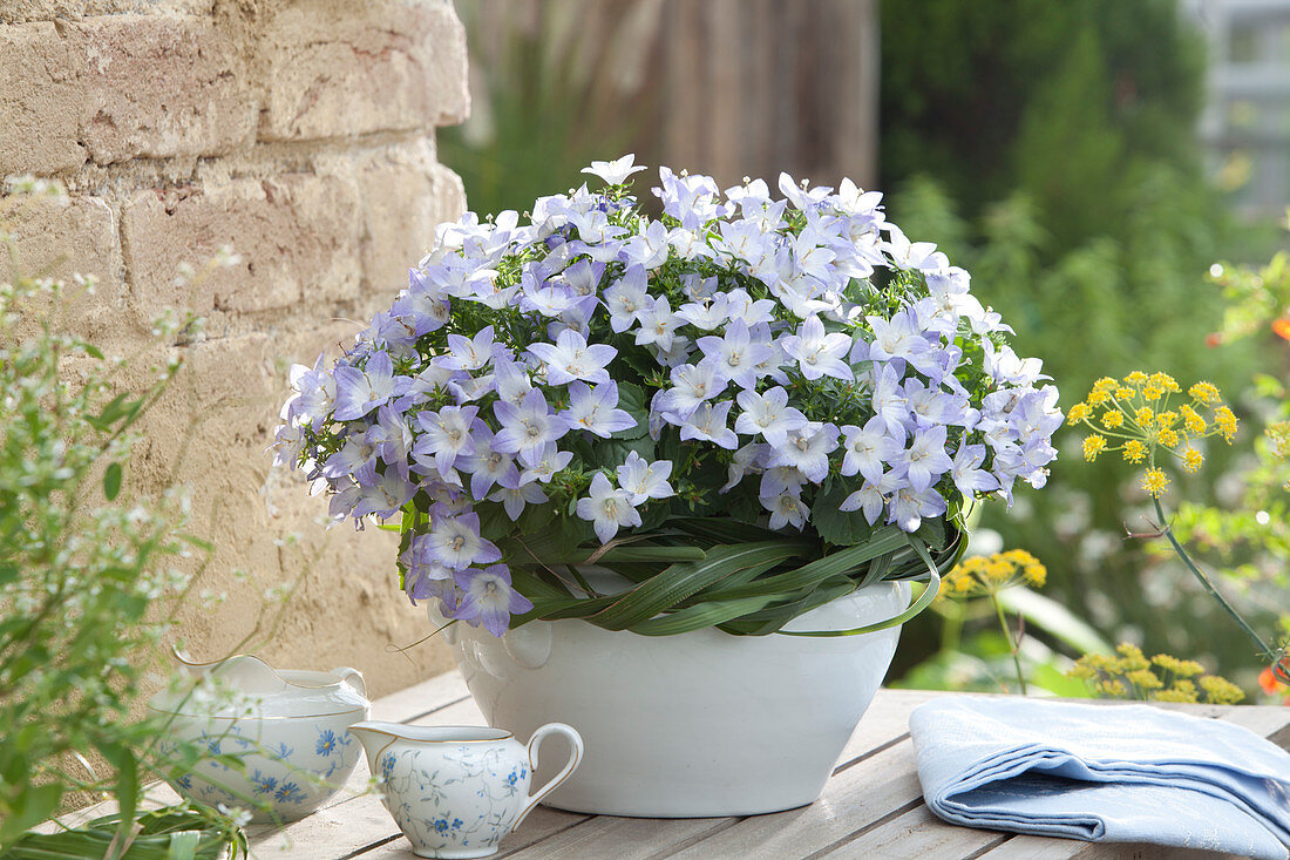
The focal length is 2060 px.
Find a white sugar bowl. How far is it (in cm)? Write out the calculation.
Pixel: (265, 735)
Opposite edges: (167, 732), (352, 737)
Size in pixels = sqrt((352 - 167)**2 + (737 - 732)**2) = 185 px
Actual size ~ 10.5 cm
Depth = focal length * actual size / size in pixels = 2060 * 10.5 / 185 = 116.9 cm
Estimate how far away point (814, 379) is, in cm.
111.7
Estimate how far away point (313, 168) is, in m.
1.483
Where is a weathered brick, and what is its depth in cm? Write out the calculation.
Pixel: (258, 230)
Opposite edges: (127, 251), (359, 235)
Size in pixels = sqrt((359 - 127)**2 + (251 - 235)**2) = 233 px
Actual size ~ 16.0 cm
Depth = focal length * actual size / size in pixels = 2060 * 16.0 / 233 = 141.5 cm
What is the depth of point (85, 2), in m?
1.290
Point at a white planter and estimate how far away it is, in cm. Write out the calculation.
Pixel: (686, 706)
Opposite edges: (486, 710), (873, 695)
Size in pixels = sqrt((873 - 486)**2 + (710 - 695)**2) = 387 px
Actual size ~ 22.2 cm
Depth = focal length * actual size / size in pixels = 2060 * 22.2 / 387 = 118.2 cm
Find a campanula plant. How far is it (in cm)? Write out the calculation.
Pixel: (671, 408)
Opposite edges: (278, 434), (1052, 388)
Size in pixels = sqrt((1052 - 278)**2 + (434 - 388)**2) = 775 px
Actual size ~ 43.0 cm
Depth = focal length * actual size / size in pixels = 2060 * 43.0 / 775 = 114.3 cm
